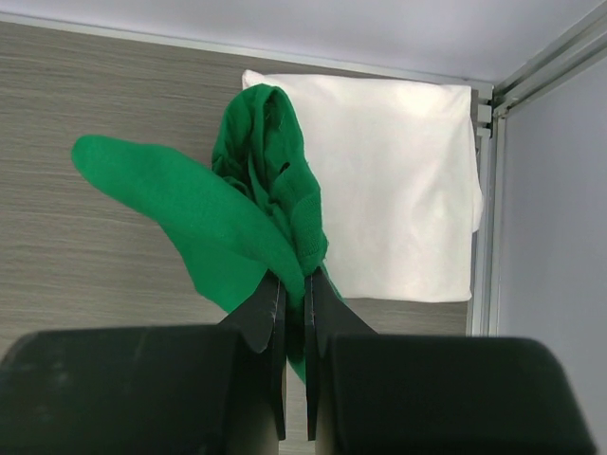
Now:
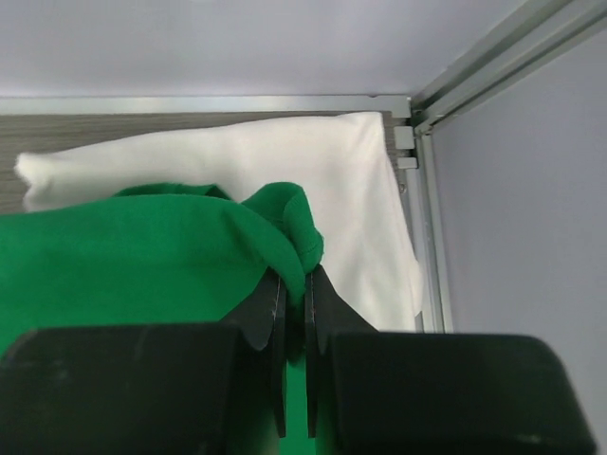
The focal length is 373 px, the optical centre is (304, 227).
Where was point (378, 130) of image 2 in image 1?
[467, 98]
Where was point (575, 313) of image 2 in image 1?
[593, 231]
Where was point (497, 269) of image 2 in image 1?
[541, 212]
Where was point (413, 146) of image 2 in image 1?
[490, 121]
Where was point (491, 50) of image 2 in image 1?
[561, 47]
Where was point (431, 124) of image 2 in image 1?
[507, 107]
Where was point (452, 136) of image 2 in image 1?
[523, 116]
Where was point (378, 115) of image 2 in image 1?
[469, 88]
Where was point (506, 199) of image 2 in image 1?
[557, 158]
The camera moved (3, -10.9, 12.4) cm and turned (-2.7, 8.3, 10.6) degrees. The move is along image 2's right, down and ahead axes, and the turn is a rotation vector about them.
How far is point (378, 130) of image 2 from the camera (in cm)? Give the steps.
Same point in image 1: (467, 98)
Lens distortion: small
With the camera's turn undone = (467, 98) rotated by (2.7, -8.3, -10.6) degrees = (382, 62)
Shift in y = 62 − 130 = -68 px
Pixels from centre = 62 − 227 = -165 px
Depth = (focal length × move down − pixels from centre × move ahead) / shift = (373 × (-10.9) − (-165) × 12.4) / (-68) = (-4065.7 − (-2046)) / (-68) = -2019.7 / (-68) = 29.7 cm
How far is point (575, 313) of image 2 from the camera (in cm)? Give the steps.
Same point in image 1: (593, 231)
Lens distortion: small
With the camera's turn undone = (593, 231) rotated by (2.7, -8.3, -10.6) degrees = (511, 170)
Shift in y = 170 − 313 = -143 px
Pixels from centre = 170 − 227 = -57 px
Depth = (focal length × move down − pixels from centre × move ahead) / shift = (373 × (-10.9) − (-57) × 12.4) / (-143) = (-4065.7 − (-706.8)) / (-143) = -3358.9 / (-143) = 23.5 cm
